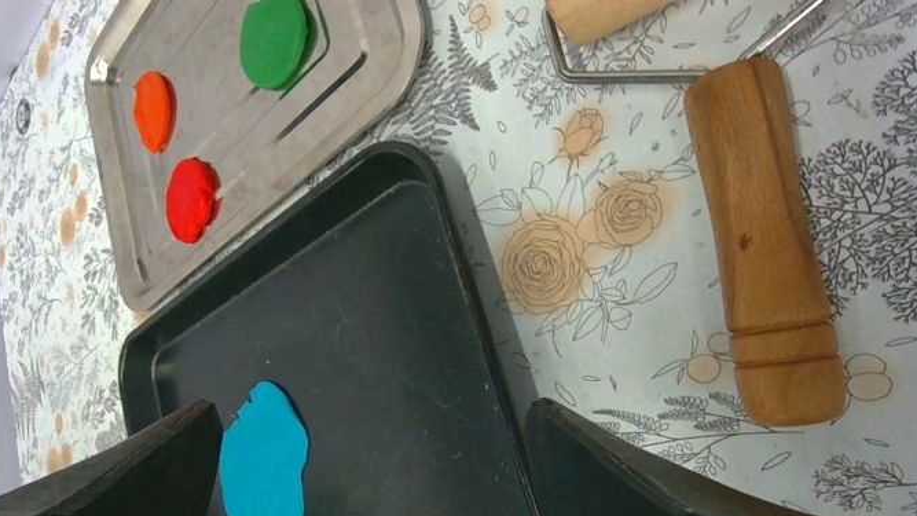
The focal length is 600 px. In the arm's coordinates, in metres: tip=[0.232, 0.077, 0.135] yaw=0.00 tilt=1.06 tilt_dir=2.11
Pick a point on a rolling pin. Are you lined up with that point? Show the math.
Rolling pin: at (784, 344)
Going straight down, the gripper lands at: (594, 373)
Offset right in the image ≈ 0.070 m
Offset up in the image ≈ 0.015 m
Image right, in the arm's axes = (cos(yaw), sin(yaw)) = (cos(0.00), sin(0.00)) = (1.000, 0.000)
Image up, in the arm's axes = (-sin(yaw), cos(yaw)) = (0.000, 1.000)
Move = offset right × image right + offset up × image up = 0.070 × (1.000, 0.000) + 0.015 × (0.000, 1.000) = (0.070, 0.015) m
New position = tip + move = (0.232, 0.077) + (0.070, 0.015) = (0.302, 0.092) m
Distance to move = √(0.070² + 0.015²) = 0.072 m
Lined up (within 0.02 m)? 0.072 ≥ 0.02, so no
